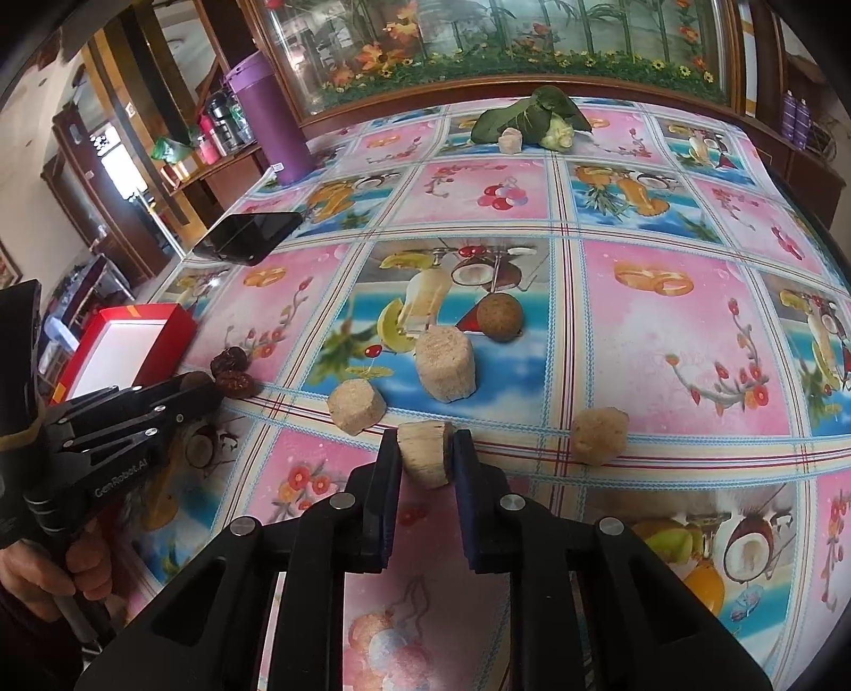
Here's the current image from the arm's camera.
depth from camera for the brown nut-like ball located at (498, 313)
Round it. ~6 in
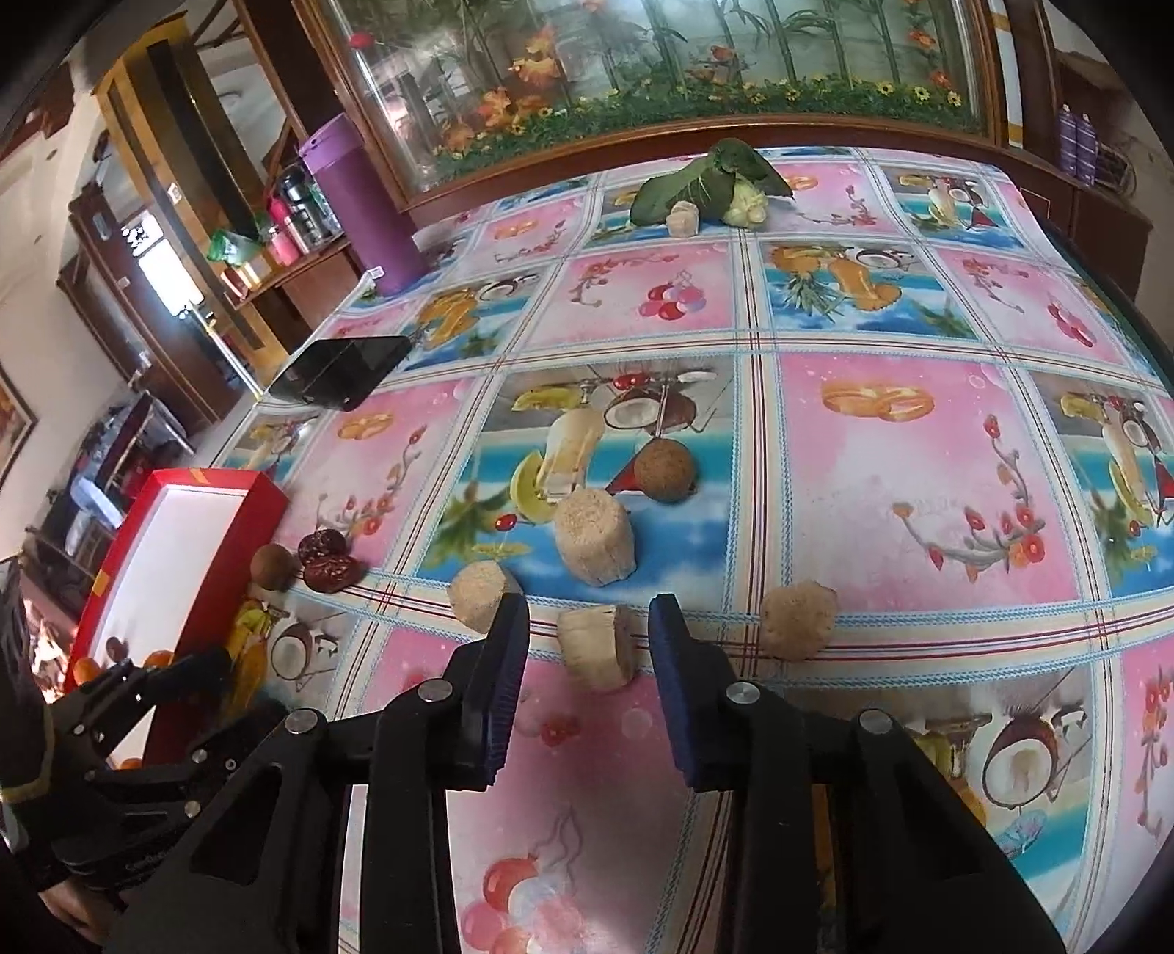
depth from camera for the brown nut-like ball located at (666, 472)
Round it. ~6 in
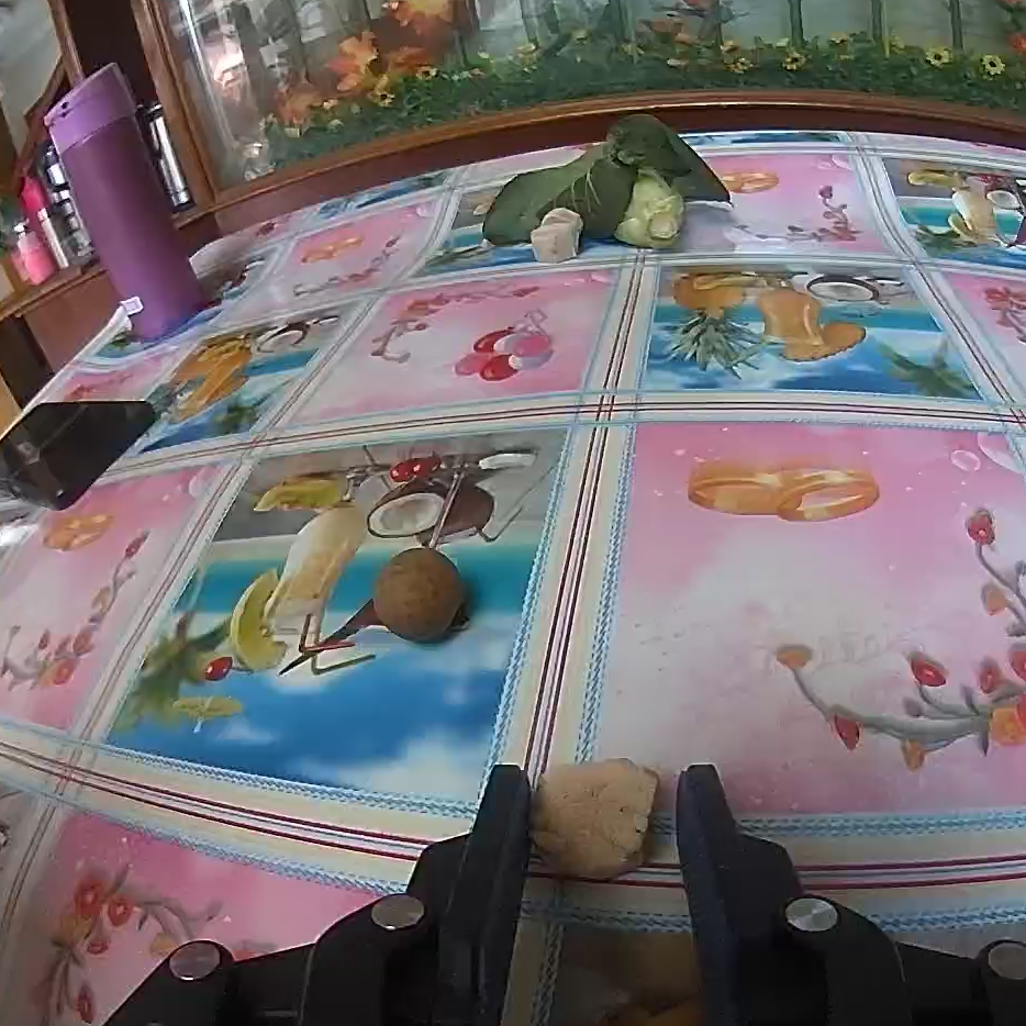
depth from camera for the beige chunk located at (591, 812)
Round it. ~5 in
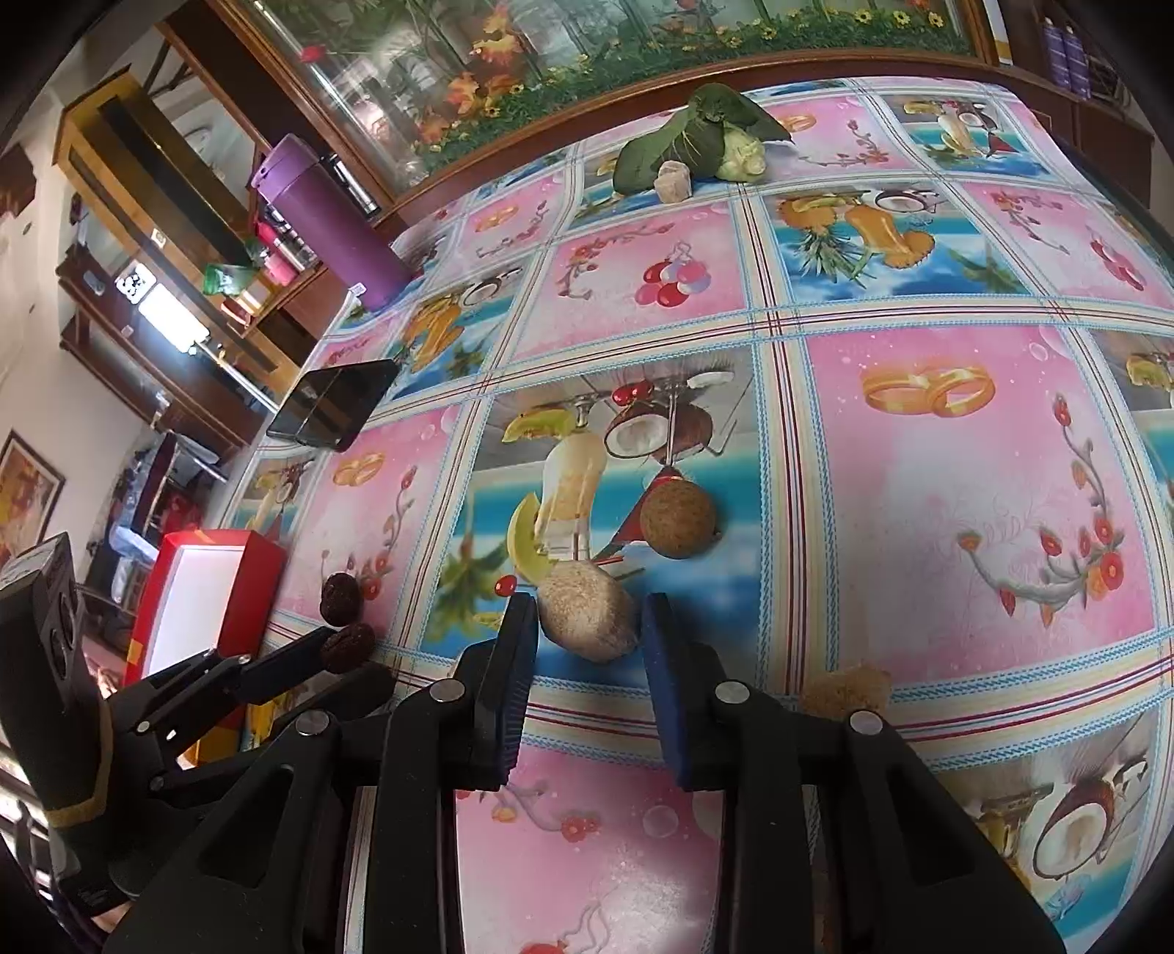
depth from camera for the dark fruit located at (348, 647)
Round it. ~6 in
